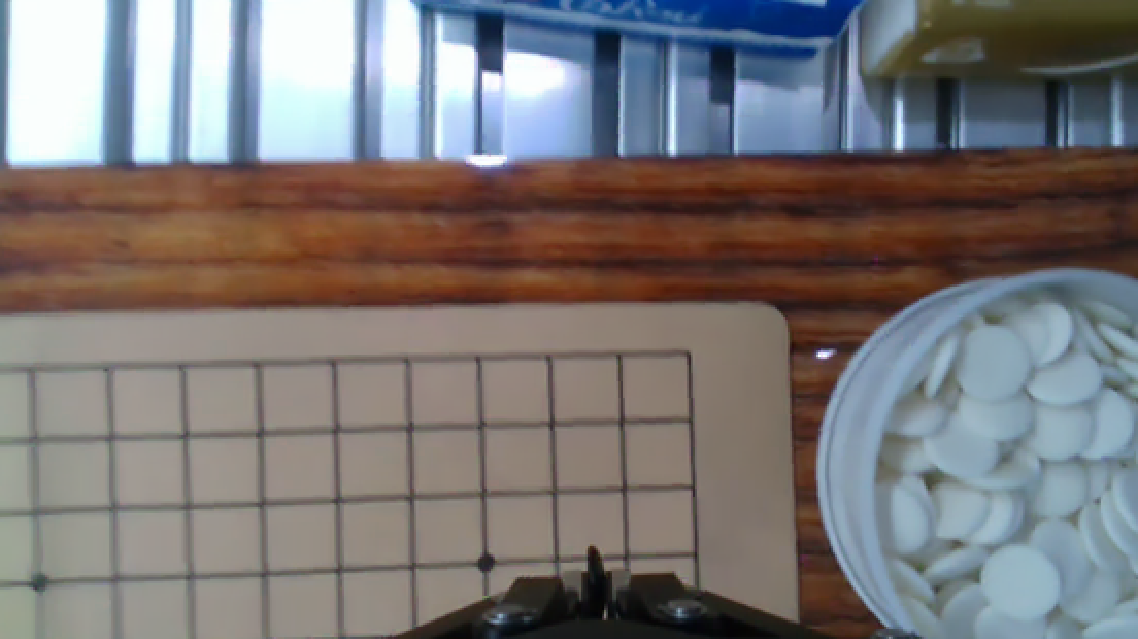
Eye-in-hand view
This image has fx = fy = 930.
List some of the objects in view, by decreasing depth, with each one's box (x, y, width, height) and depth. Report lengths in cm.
- white round game piece: [1031, 462, 58, 55], 27.9 cm
- white round game piece: [1025, 404, 68, 58], 27.4 cm
- white round game piece: [955, 394, 80, 47], 27.3 cm
- white round game piece: [955, 326, 78, 76], 27.3 cm
- white round game piece: [924, 418, 76, 60], 27.3 cm
- white round game piece: [1027, 352, 76, 54], 27.3 cm
- white round game piece: [981, 544, 81, 76], 27.2 cm
- white round game piece: [1080, 388, 56, 72], 27.1 cm

